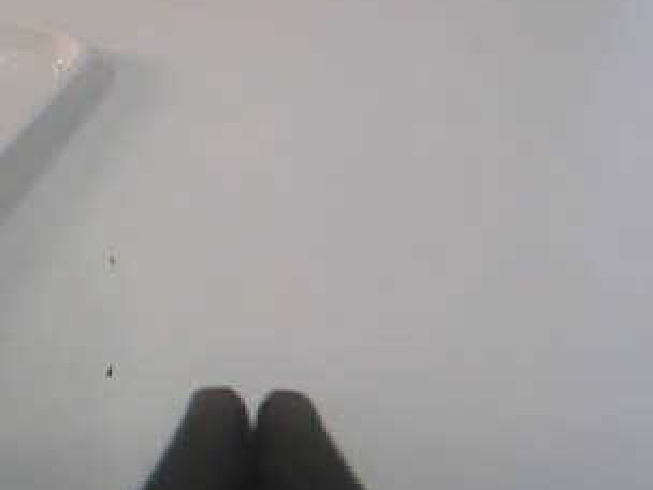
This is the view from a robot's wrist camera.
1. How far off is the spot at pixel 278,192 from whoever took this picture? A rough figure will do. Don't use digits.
forty-four centimetres
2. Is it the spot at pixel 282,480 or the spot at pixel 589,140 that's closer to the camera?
the spot at pixel 282,480
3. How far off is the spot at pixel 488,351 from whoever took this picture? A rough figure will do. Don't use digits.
thirty-seven centimetres
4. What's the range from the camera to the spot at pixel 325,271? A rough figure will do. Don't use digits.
forty centimetres
